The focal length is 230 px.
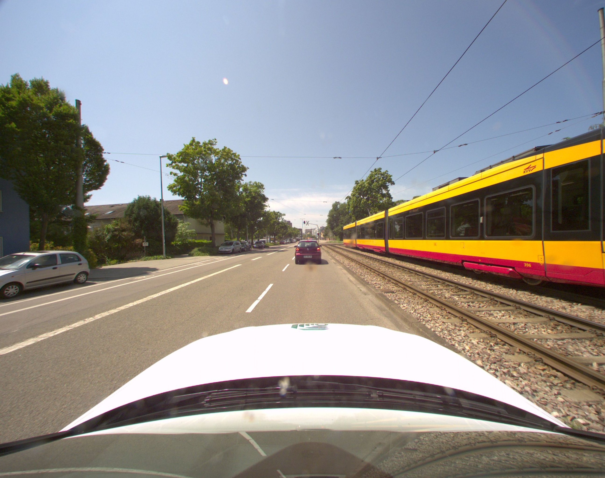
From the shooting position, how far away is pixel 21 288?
8021mm

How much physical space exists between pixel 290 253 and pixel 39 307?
19.4 metres

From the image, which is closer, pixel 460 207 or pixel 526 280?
pixel 526 280

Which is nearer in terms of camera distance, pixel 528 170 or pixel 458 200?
pixel 528 170

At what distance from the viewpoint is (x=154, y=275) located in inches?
467

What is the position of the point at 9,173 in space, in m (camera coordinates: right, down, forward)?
(-16.04, -3.42, 12.20)

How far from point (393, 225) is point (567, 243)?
10150mm

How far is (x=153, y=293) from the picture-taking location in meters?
6.75

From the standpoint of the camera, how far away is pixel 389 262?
1253 centimetres

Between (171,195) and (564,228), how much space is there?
33.8 m

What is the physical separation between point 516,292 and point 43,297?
14810 millimetres

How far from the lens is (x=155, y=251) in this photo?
23853 millimetres

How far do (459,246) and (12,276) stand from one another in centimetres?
1560

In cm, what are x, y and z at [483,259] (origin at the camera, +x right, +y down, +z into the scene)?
(543, 67, 695)

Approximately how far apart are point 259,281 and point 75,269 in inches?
332

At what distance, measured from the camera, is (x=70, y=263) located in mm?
9797

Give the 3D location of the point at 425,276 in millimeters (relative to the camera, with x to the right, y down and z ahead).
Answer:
(4435, 1426, 8465)

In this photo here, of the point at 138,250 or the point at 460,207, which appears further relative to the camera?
the point at 138,250

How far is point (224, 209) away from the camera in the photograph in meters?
30.9

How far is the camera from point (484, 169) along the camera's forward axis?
7.17m

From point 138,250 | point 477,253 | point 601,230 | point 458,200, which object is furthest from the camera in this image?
point 138,250

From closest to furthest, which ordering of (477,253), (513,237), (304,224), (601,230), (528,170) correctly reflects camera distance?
(601,230) < (528,170) < (513,237) < (477,253) < (304,224)

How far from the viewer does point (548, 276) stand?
16.8ft
